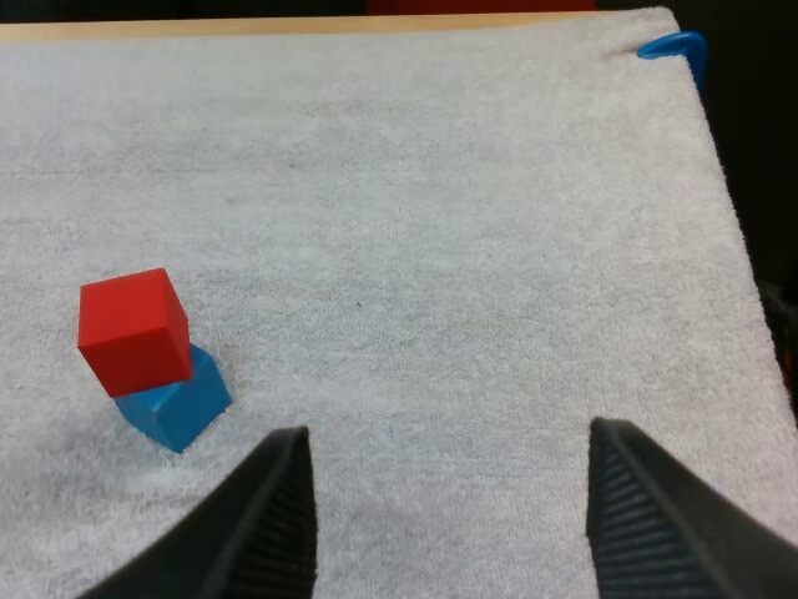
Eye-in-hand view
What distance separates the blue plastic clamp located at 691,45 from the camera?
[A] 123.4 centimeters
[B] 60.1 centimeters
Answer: [B] 60.1 centimeters
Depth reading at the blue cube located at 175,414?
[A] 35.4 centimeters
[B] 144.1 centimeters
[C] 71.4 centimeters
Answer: [A] 35.4 centimeters
